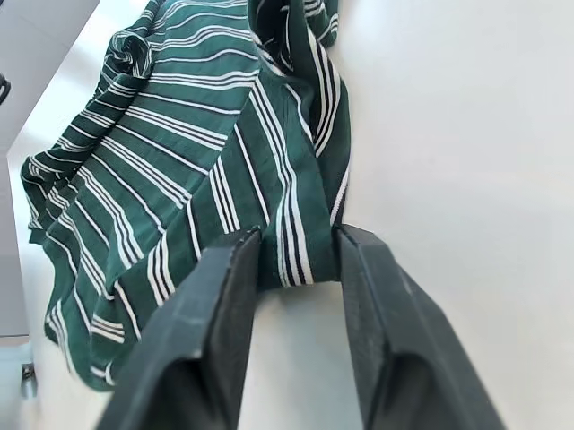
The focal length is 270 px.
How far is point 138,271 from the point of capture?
0.142m

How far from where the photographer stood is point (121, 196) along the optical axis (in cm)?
21.9

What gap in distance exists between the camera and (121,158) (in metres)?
0.245

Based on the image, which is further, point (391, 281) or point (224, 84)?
point (224, 84)

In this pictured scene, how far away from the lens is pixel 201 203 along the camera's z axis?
140 millimetres

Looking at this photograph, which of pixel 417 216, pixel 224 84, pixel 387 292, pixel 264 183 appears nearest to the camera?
pixel 387 292

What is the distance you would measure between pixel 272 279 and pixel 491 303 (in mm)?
68

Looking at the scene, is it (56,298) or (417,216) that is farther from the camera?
(56,298)

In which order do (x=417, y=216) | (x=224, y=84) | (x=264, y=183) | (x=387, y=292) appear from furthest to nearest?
(x=224, y=84)
(x=264, y=183)
(x=417, y=216)
(x=387, y=292)

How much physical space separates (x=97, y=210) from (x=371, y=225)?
236mm

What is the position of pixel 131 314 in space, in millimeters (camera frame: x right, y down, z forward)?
(-83, 46, 142)

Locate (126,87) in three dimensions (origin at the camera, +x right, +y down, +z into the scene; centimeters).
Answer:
(-16.0, -13.6, 26.6)

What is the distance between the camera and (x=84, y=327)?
0.177 meters

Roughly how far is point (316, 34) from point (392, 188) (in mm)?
91

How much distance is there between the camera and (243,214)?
0.416 feet

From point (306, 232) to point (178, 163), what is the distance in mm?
128

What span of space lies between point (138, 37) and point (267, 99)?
0.247 metres

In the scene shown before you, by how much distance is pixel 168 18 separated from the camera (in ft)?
0.925

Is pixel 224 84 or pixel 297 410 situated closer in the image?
pixel 297 410

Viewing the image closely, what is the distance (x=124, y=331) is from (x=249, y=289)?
0.101m

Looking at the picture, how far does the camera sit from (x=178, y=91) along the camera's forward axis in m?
0.225

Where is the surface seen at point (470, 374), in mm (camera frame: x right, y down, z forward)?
(33, 27, 50)

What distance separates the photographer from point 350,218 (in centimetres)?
10.2
